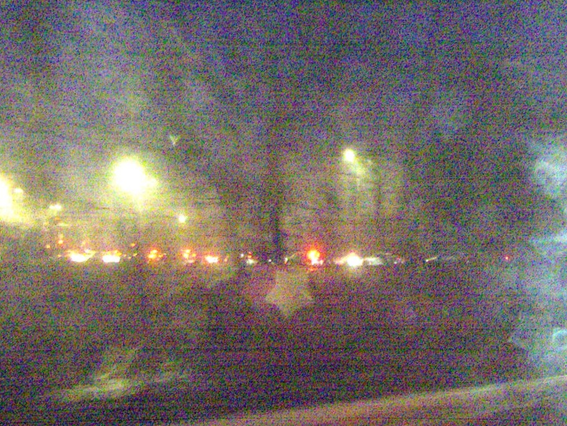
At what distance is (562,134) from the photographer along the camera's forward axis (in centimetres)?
1317

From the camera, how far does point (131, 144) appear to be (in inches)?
513

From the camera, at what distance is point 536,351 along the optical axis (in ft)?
29.0

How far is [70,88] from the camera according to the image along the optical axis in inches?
304

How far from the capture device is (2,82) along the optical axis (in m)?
6.63

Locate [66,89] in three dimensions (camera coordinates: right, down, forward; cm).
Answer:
(-254, -138, 771)

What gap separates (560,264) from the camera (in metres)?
13.5

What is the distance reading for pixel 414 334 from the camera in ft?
29.1

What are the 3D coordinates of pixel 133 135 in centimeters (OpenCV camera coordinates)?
(-323, -160, 1404)

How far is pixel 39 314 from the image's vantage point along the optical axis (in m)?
9.78

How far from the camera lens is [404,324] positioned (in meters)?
10.1

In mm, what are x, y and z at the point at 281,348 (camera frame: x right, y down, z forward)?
(-10, 1973, 9448)
